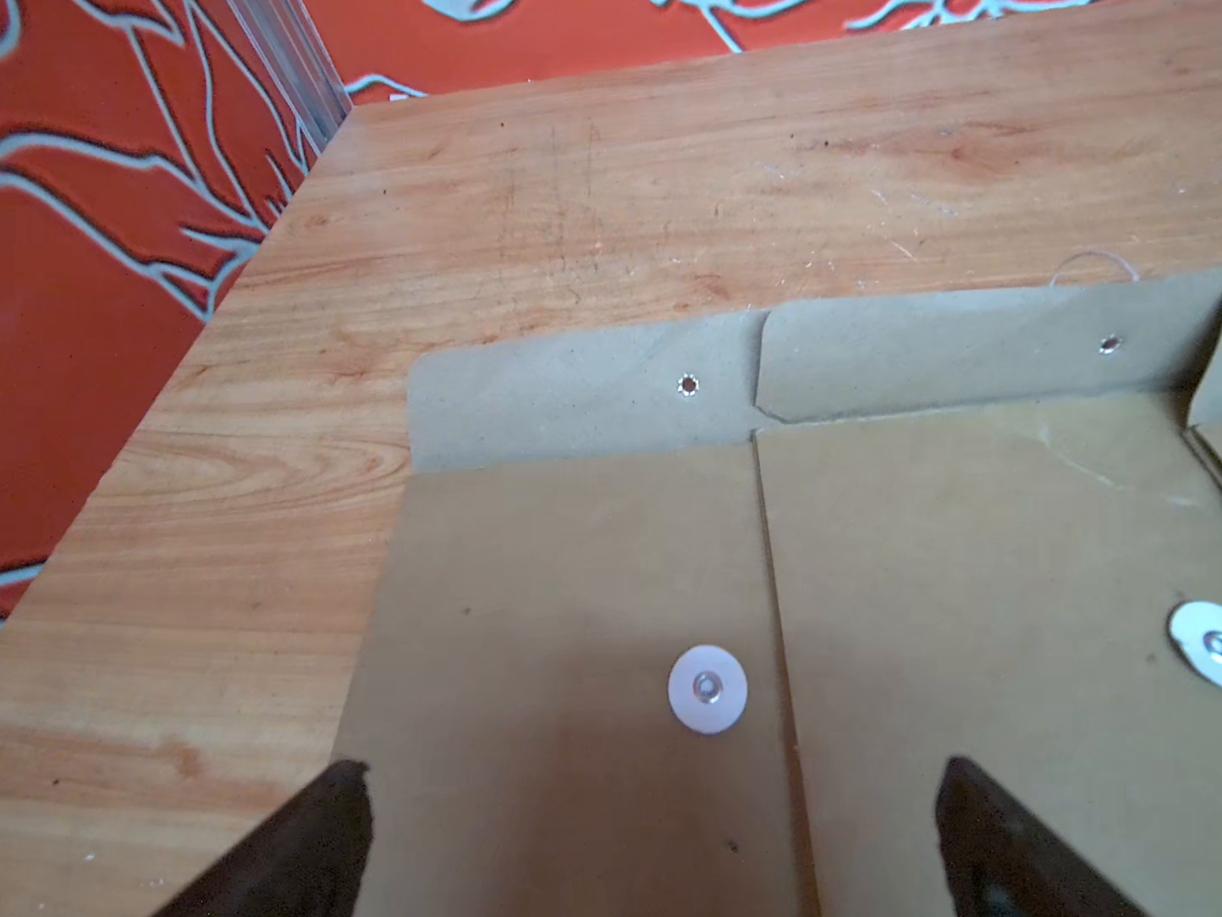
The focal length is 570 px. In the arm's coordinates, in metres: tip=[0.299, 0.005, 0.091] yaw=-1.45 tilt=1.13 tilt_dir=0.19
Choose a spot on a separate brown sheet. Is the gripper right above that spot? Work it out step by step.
Separate brown sheet: pixel (591, 849)
Going straight down, the gripper lands at: (688, 842)
Offset right in the image ~ -0.026 m
Offset up in the image ~ -0.001 m
Image right, in the arm's axes = (cos(yaw), sin(yaw)) = (cos(-1.45), sin(-1.45)) = (0.121, -0.993)
Image up, in the arm's axes = (-sin(yaw), cos(yaw)) = (0.993, 0.121)
Move = offset right * image right + offset up * image up = -0.026 * (0.121, -0.993) + (-0.001) * (0.993, 0.121) = (-0.004, 0.026) m
Goal = tip + move = (0.299, 0.005) + (-0.004, 0.026) = (0.295, 0.031) m
Length of the move = sqrt((-0.004)**2 + 0.026**2) = 0.026 m
Lined up (within 0.02 m)? 0.026 >= 0.02, so no
